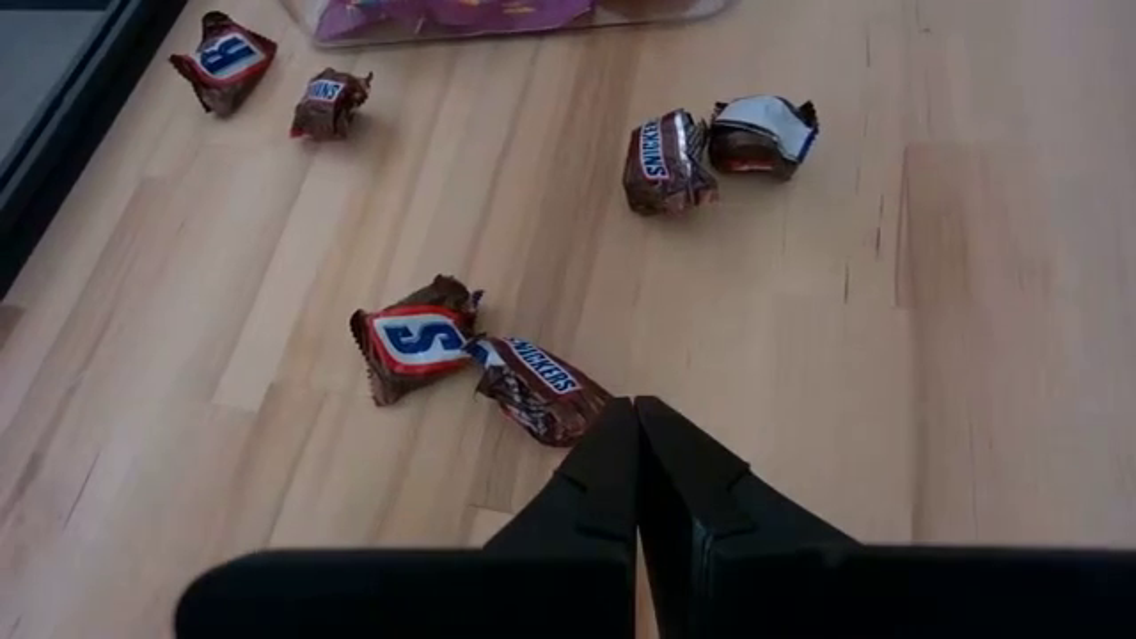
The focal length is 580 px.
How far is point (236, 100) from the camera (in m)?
0.292
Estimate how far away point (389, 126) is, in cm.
26.9
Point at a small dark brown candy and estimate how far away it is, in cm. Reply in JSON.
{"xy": [542, 391], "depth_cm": 18.8}
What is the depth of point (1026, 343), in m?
0.185
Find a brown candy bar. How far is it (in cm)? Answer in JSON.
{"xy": [226, 64], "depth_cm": 28.3}
